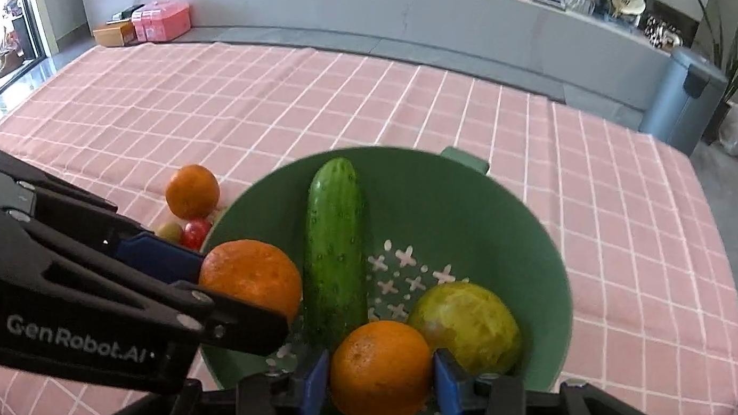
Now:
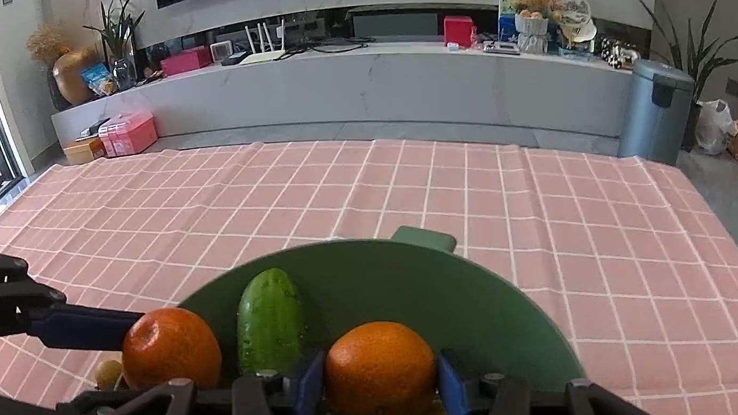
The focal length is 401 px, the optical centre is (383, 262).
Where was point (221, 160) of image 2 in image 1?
[273, 60]
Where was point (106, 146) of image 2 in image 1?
[138, 31]
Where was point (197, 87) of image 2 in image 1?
out of view
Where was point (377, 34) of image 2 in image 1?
out of view
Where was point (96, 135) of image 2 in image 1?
[128, 20]
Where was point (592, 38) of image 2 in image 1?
[640, 13]
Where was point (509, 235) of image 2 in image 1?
[525, 173]
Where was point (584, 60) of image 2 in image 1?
[627, 31]
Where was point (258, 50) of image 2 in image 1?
out of view
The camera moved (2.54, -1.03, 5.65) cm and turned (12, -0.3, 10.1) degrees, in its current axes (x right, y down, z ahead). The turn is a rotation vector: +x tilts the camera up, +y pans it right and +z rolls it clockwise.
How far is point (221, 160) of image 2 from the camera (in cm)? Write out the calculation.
In image 1: (273, 60)
Lens distortion: too large to triangulate
Depth by eye ≈ 49.0 cm
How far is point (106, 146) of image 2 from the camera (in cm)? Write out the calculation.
In image 1: (138, 31)
Lens distortion: too large to triangulate
Depth by eye ≈ 166.0 cm
